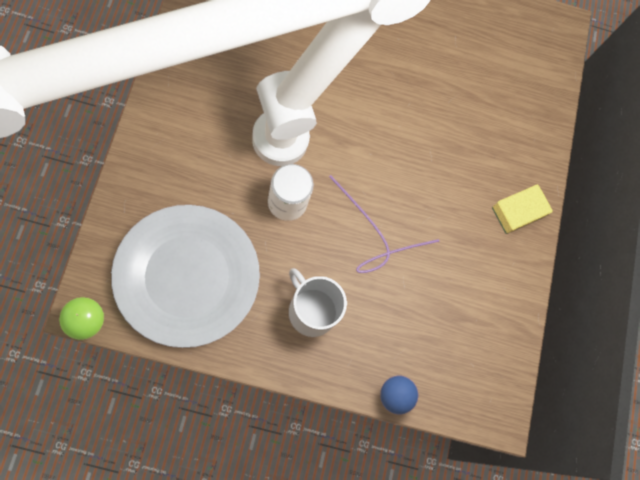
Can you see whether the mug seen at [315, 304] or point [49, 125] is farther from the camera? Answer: Point [49, 125].
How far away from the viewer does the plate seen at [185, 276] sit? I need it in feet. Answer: 4.1 ft.
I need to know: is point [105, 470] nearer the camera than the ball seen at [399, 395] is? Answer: No.
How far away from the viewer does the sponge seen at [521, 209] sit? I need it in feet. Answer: 4.4 ft.
